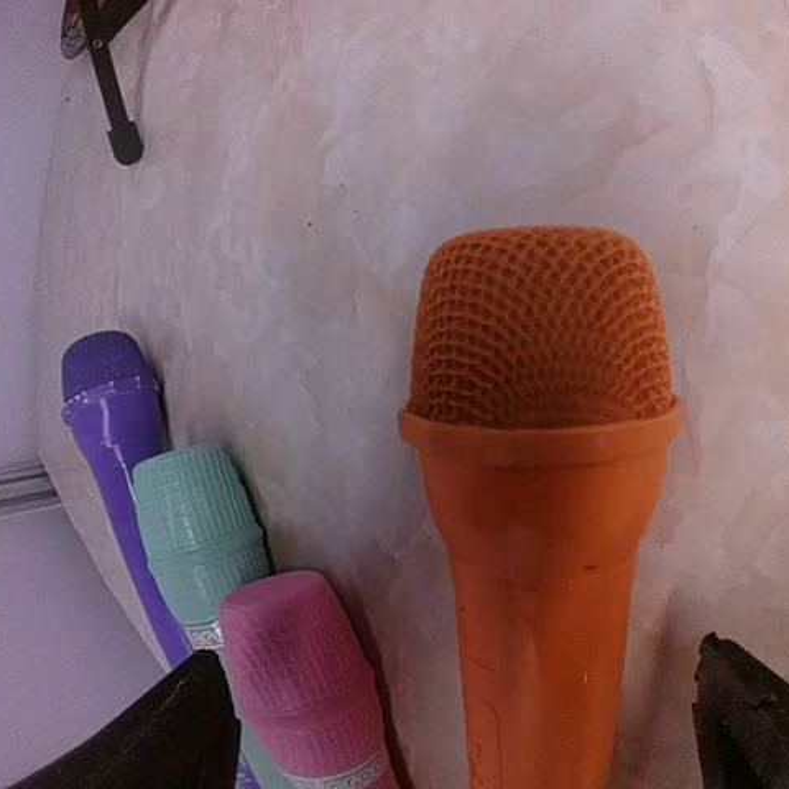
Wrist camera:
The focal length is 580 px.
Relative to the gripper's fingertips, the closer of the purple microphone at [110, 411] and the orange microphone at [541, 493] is the orange microphone.
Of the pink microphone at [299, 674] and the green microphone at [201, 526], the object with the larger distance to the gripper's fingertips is the green microphone.
